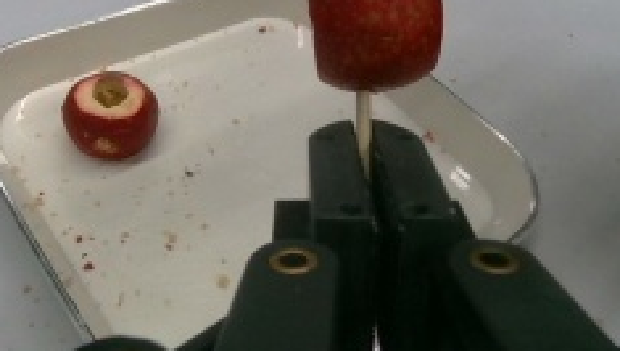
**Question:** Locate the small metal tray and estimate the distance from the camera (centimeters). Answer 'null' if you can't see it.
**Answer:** (x=6, y=69), 18.4 centimeters

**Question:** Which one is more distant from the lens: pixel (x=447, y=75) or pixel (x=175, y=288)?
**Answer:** pixel (x=447, y=75)

